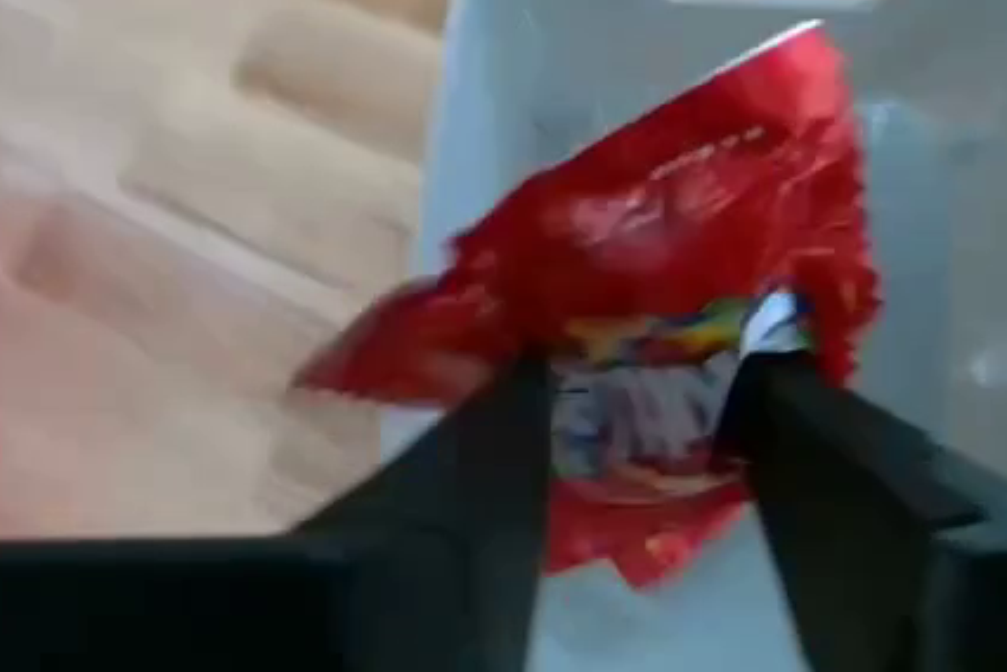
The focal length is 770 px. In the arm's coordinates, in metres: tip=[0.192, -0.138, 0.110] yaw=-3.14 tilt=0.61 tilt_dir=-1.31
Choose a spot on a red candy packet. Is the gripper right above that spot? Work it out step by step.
Red candy packet: pixel (629, 294)
Spot straight below the gripper: (658, 376)
Gap right in the image ≈ -0.002 m
Gap up in the image ≈ 0.009 m
Image right, in the arm's axes = (cos(yaw), sin(yaw)) = (cos(-3.14), sin(-3.14)) = (-1.000, -0.002)
Image up, in the arm's axes = (-sin(yaw), cos(yaw)) = (0.002, -1.000)
Move = gap right · image right + gap up · image up = -0.002 · (-1.000, -0.002) + 0.009 · (0.002, -1.000) = (0.002, -0.009) m
New position = tip + move = (0.192, -0.138) + (0.002, -0.009) = (0.194, -0.147) m
Distance to move = √(0.002² + (-0.009)²) = 0.009 m
Lined up (within 0.02 m)? 0.009 < 0.02, so yes
